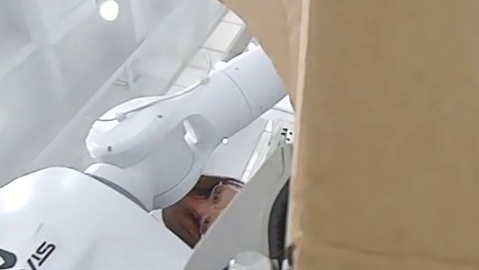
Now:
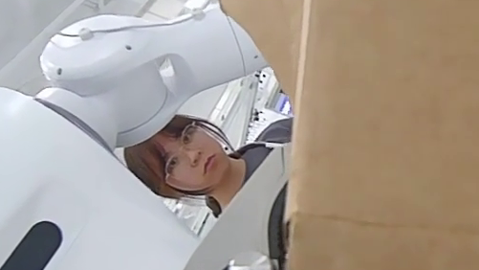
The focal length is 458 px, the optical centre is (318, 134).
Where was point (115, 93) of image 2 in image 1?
[149, 160]
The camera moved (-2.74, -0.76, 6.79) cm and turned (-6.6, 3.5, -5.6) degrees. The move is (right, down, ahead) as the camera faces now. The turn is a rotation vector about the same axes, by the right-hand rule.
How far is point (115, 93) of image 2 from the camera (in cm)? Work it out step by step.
Same point in image 1: (149, 160)
Lens distortion: small
Without the rotation = (149, 160) rotated by (6.6, -3.5, 5.6) degrees = (117, 89)
Shift in y = 89 - 93 = -4 px, too small to triangulate
Estimated depth: about 47.0 cm
